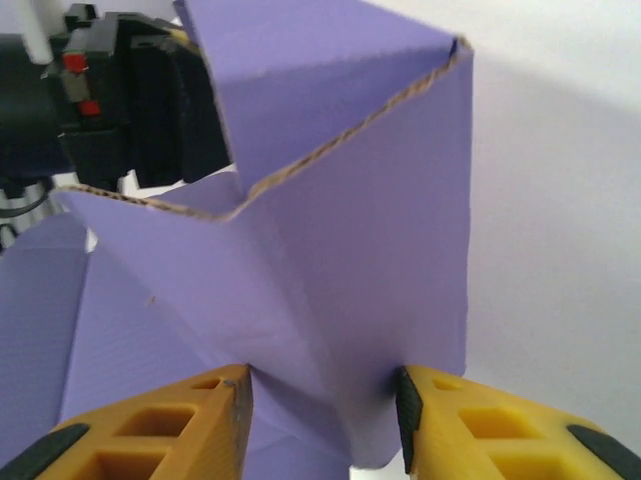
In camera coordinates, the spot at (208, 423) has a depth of 7 centimeters.
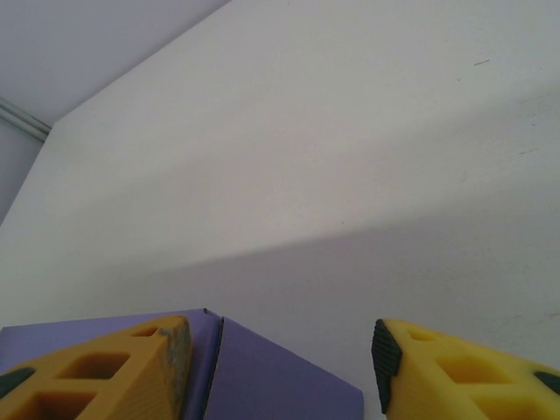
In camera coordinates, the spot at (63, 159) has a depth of 56 centimeters.
